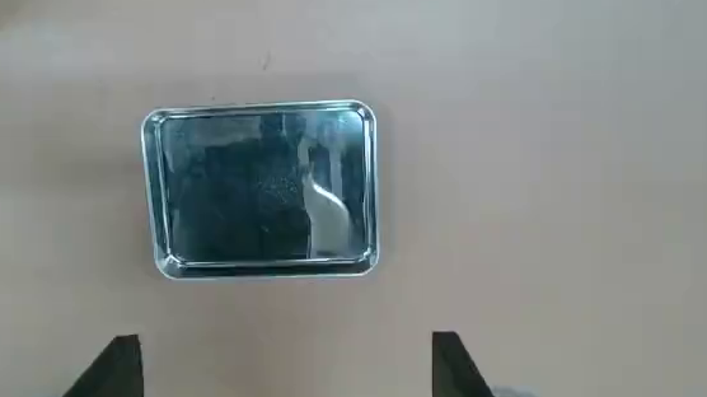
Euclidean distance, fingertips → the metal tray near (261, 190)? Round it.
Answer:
about 43 centimeters
